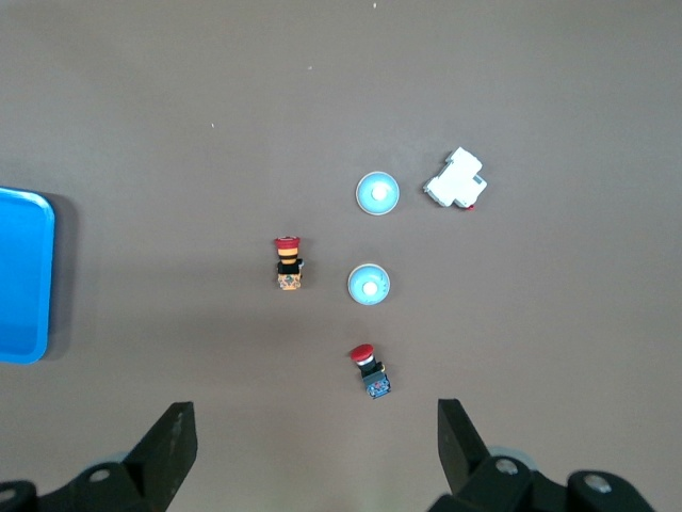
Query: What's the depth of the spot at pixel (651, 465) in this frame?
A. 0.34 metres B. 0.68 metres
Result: B
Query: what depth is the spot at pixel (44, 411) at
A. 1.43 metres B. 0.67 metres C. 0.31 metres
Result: B
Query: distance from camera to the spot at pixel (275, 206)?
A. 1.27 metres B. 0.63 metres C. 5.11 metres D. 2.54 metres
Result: B
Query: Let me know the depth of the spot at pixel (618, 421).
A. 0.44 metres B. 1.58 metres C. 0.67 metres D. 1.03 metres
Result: C
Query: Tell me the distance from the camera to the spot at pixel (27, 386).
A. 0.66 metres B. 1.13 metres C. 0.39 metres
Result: A
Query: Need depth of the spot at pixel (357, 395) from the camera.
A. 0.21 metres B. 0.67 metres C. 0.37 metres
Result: B
